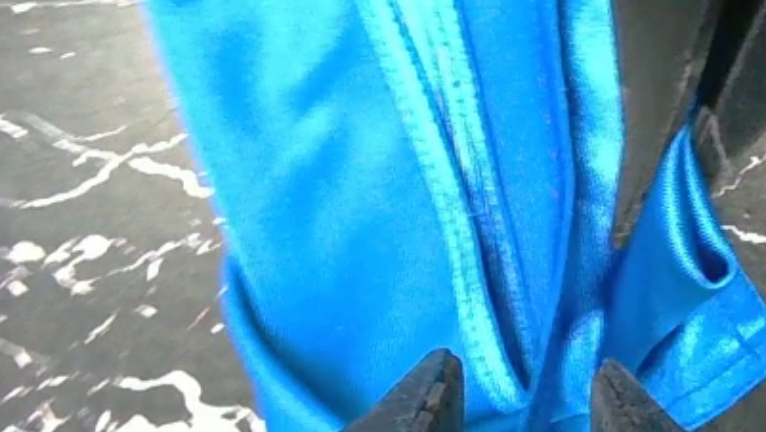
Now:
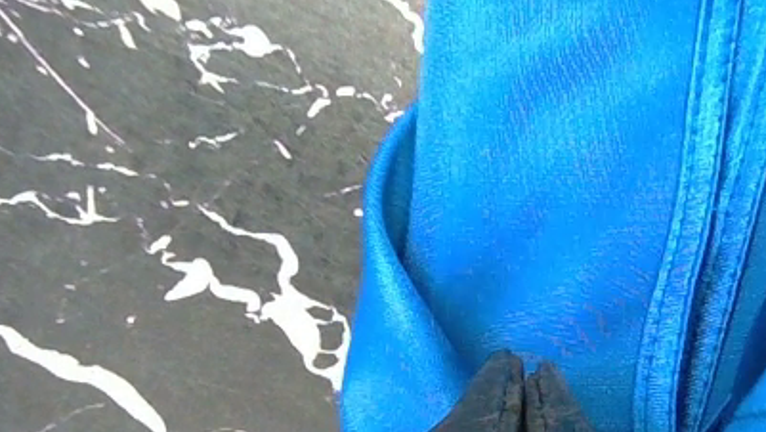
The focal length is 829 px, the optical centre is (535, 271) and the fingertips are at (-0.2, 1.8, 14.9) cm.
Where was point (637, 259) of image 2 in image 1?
[434, 277]
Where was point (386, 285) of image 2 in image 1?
[258, 370]
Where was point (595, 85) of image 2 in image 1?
[345, 171]
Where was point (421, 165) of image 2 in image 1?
[250, 277]
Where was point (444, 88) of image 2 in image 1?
[237, 216]
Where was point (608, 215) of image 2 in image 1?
[399, 252]
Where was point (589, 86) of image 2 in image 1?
[342, 174]
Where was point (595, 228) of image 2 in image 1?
[394, 267]
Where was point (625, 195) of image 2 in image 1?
[404, 234]
